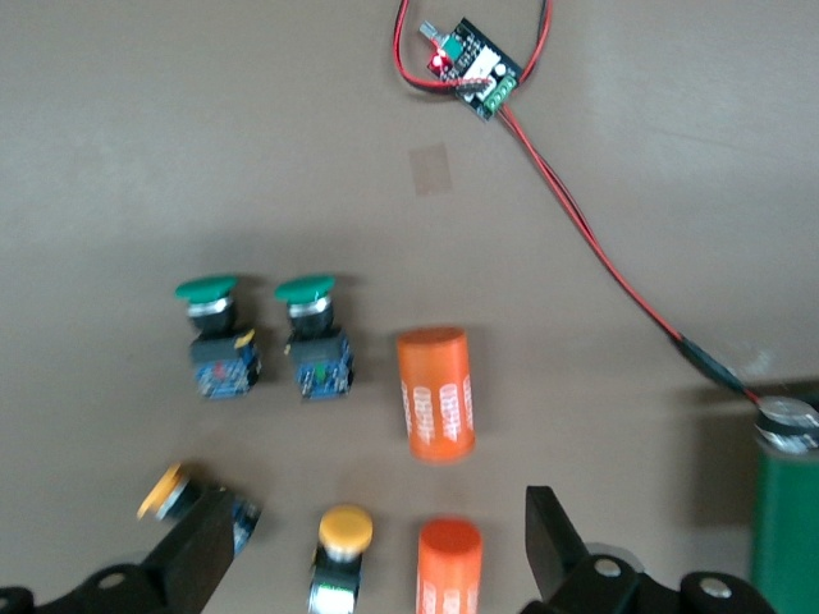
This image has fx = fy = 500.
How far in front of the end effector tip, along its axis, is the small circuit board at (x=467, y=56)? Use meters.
0.14 m
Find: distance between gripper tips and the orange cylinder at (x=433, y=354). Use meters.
0.15 m
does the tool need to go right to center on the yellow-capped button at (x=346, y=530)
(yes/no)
No
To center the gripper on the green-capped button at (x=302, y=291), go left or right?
Left
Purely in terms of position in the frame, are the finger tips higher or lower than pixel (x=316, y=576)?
Higher
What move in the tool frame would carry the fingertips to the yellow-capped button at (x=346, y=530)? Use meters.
0.04 m left / 0.11 m down / 0.19 m forward
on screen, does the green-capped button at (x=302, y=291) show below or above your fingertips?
Above
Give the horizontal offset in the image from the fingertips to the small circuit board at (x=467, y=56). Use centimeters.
4 cm right
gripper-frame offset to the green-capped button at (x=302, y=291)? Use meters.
0.06 m left / 0.06 m up / 0.15 m forward
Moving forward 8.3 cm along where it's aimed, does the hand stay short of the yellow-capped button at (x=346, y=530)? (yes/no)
Yes
